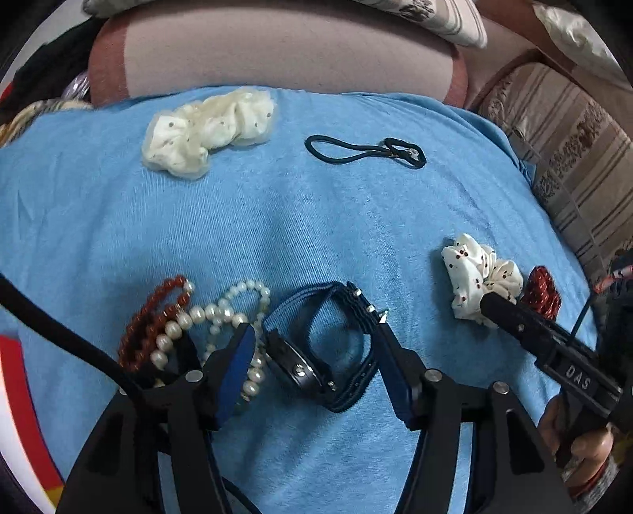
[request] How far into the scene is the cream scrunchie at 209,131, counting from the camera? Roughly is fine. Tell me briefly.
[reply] Roughly 0.16 m.
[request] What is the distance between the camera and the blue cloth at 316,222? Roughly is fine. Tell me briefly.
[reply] Estimated at 0.18 m.
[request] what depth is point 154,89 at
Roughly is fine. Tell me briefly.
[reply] 0.24 m.
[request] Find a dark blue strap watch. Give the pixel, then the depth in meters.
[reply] 316,355, 0.12 m
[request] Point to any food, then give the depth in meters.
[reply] This photo doesn't show any food.
